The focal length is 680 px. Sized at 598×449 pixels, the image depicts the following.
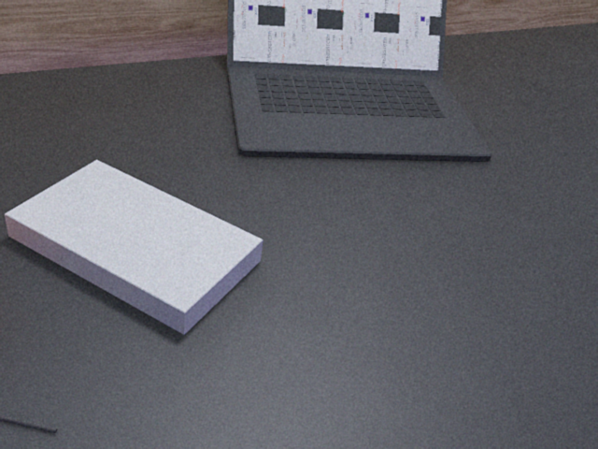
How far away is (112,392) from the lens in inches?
21.85

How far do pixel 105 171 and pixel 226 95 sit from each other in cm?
28.2

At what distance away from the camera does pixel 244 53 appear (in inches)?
40.03

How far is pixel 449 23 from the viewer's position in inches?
52.47

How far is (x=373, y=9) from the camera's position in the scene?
3.424 ft

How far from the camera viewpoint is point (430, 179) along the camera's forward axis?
864mm

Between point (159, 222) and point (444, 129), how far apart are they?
449mm

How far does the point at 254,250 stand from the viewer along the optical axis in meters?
0.68

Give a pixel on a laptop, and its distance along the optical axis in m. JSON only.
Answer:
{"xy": [345, 81], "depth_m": 1.021}

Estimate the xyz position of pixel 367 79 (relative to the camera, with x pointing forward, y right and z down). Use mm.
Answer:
(1035, 105, -220)

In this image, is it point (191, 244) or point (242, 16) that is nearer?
point (191, 244)

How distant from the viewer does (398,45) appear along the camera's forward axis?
1059 millimetres

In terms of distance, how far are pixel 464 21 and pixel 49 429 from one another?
1.12 meters

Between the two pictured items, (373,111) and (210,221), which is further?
(373,111)

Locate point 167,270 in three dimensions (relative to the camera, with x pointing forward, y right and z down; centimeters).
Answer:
(63.2, -12.2, 4.3)

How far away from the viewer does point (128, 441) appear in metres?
0.52

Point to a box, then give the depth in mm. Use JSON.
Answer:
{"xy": [136, 243], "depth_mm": 656}

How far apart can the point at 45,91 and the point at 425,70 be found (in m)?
0.57

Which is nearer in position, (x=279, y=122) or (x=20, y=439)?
(x=20, y=439)
